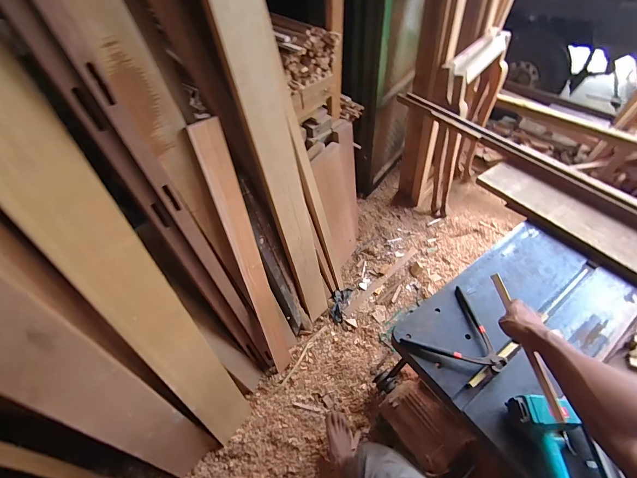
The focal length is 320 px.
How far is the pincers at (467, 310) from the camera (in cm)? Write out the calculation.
Edge pixels: (398, 340), (505, 363)
Real size ≈ 25.5 cm
Apparent size = √((505 − 398)² + (363 − 340)²) = 109 px
Depth = focal length × real size ÷ apparent size = 320 × 25.5 ÷ 109 = 74.9 cm
